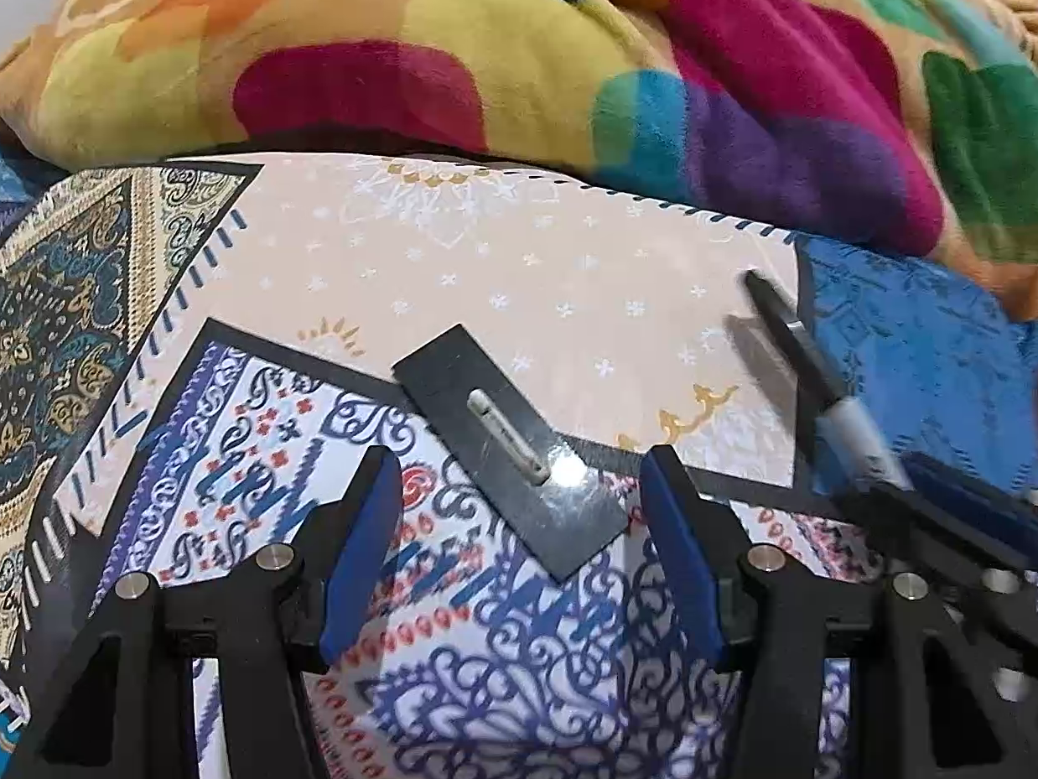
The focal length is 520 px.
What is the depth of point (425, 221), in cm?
17.5
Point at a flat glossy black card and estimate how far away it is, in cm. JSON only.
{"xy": [465, 461], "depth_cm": 12.8}
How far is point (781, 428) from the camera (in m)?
0.136
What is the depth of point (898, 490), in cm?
10.1
